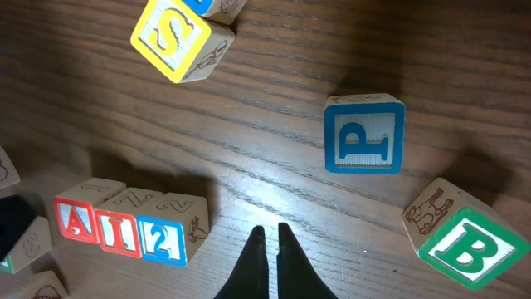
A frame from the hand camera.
You're trying to reach the red-faced block seen at column 117, row 213. Move left or right?
A: left
B: right
-> A: left
How much lateral travel brings the tool tip in line with the blue-framed cube seen at column 163, row 246?
A: right by 6 centimeters
B: left by 6 centimeters
-> B: left by 6 centimeters
